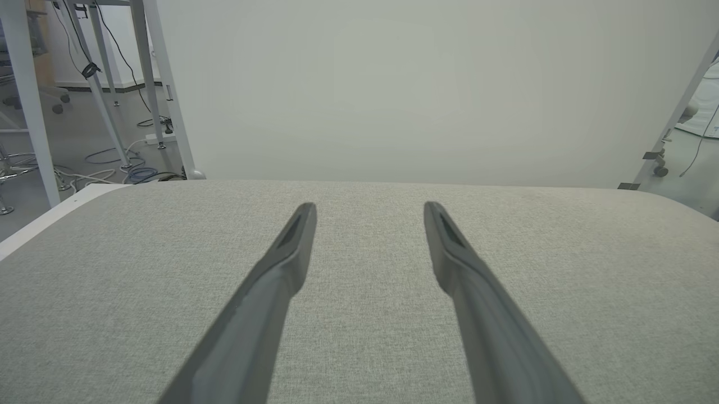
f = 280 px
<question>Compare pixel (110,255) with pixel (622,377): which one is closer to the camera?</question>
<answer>Pixel (622,377)</answer>
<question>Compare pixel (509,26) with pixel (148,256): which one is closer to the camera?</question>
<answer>Pixel (148,256)</answer>
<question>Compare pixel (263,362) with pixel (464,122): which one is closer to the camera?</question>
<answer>Pixel (263,362)</answer>
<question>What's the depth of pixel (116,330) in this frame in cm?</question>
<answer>21.3 centimetres</answer>
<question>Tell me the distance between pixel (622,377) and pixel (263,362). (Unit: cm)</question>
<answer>28.8 centimetres</answer>
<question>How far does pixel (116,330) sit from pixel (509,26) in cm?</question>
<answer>74.7 centimetres</answer>
